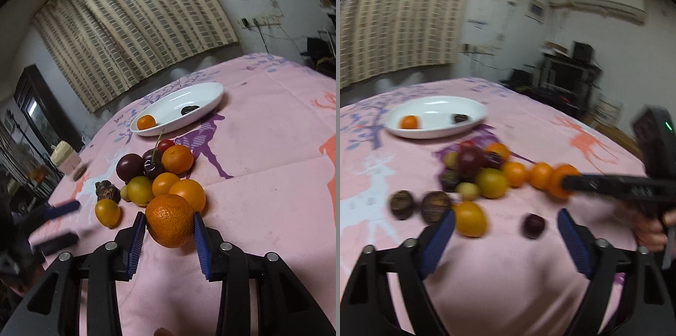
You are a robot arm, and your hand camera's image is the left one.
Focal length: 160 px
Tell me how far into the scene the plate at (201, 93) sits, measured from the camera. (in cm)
40.5 centimetres
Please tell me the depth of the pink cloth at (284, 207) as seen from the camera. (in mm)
108 millimetres
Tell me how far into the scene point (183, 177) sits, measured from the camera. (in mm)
213 millimetres
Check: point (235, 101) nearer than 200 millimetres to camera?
no
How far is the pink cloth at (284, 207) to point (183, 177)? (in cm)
13.3 centimetres
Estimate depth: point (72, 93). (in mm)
1312 millimetres
